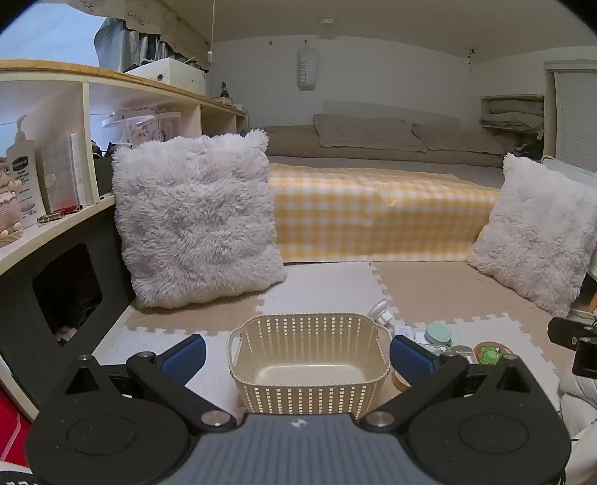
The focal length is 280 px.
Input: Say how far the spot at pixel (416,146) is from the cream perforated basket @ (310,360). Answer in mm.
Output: 1753 mm
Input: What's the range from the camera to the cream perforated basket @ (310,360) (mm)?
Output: 434 mm
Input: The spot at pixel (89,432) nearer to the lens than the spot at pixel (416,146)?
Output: Yes
